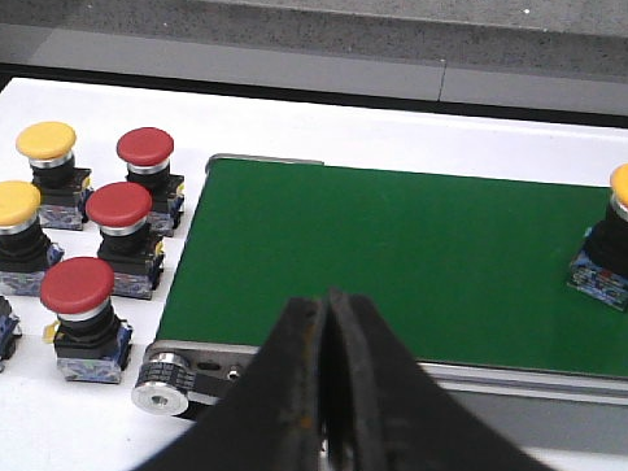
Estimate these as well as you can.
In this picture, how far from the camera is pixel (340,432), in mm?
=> 105mm
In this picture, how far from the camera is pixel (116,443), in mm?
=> 363mm
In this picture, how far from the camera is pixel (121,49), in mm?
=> 590mm
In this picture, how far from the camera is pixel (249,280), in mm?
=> 357mm
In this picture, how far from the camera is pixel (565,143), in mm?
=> 571mm
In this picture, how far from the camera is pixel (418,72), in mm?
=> 572mm
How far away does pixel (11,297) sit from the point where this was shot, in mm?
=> 430mm
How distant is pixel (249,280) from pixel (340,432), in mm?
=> 255mm
